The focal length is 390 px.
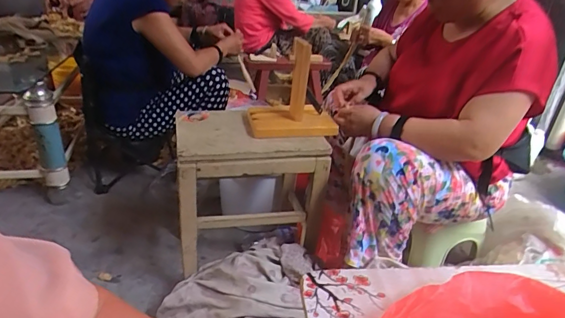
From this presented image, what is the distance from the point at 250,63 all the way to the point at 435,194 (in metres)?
1.119

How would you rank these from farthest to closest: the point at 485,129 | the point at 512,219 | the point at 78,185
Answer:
the point at 78,185 → the point at 512,219 → the point at 485,129

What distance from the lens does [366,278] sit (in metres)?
0.533

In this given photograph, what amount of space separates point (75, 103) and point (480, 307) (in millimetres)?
2169

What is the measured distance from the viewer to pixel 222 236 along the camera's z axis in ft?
4.411

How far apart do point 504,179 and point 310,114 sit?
0.551 metres

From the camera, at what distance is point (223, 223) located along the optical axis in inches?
39.25

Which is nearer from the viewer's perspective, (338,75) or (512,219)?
(512,219)

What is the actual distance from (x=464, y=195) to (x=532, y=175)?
1.691 meters

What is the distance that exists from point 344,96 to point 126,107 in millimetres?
809

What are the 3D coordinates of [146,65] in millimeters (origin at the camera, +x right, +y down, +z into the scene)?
(-463, -317, 1330)

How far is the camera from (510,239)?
1190 millimetres

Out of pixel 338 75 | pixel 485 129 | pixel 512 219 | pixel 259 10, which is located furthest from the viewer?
pixel 259 10

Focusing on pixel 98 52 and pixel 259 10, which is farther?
pixel 259 10

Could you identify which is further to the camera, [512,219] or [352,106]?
[512,219]

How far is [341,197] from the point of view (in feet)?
4.698

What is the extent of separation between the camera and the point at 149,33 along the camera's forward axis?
129.9cm

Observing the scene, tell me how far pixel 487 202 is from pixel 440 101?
0.297 m

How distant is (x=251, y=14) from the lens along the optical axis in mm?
2573

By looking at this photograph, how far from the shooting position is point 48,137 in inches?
52.40

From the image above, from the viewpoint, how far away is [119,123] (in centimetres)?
143.9

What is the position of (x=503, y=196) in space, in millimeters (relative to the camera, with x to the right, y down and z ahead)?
(605, 103, 1069)

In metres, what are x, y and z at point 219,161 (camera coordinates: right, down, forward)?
(-0.143, 0.006, 0.893)
